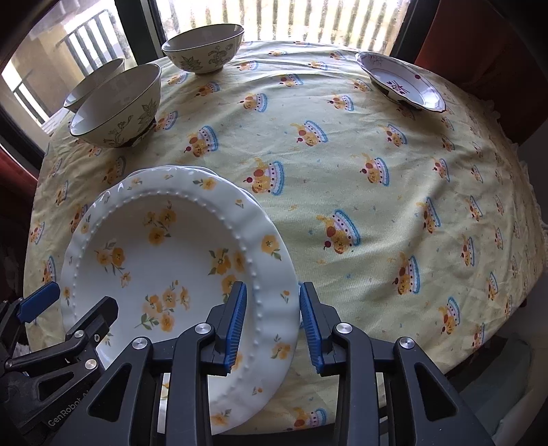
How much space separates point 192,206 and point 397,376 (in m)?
0.15

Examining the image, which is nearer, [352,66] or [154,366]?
[154,366]

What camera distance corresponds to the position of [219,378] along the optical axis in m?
0.11

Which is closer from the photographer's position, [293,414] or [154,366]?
[154,366]

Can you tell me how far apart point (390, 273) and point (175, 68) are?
1.417 ft

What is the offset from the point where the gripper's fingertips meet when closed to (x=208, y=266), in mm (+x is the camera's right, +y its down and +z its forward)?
(-46, -14, 14)

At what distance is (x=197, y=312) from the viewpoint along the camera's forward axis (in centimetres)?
13.7

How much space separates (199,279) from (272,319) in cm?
6.2

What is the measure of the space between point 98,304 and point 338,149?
0.25 metres

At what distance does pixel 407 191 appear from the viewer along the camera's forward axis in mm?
191

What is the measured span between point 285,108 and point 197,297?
0.729ft

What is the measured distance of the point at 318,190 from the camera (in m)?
0.19

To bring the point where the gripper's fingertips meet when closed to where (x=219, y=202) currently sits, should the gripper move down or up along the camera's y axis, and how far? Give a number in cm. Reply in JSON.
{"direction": "up", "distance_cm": 5.8}

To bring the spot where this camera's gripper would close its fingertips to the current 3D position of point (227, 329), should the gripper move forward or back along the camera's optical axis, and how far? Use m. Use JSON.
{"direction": "back", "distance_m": 0.050}

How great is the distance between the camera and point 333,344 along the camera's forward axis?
75 mm

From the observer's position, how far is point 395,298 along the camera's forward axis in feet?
0.52

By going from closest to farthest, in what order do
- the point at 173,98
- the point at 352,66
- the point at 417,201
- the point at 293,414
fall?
the point at 293,414
the point at 417,201
the point at 173,98
the point at 352,66

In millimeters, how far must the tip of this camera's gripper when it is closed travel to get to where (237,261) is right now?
31

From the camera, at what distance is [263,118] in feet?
0.70

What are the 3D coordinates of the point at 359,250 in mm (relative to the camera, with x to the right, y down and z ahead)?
(75, 14, 171)

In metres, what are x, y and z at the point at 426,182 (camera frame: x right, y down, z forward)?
(0.182, -0.063, 0.196)

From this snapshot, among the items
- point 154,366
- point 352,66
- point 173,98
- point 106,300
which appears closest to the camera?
point 154,366

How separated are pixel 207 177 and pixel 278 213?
2.62 inches

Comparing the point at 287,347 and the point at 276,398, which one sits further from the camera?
the point at 276,398

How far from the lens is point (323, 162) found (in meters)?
0.20

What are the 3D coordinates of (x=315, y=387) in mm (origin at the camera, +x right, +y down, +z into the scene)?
(35, 123, 136)

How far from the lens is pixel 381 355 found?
0.212 feet
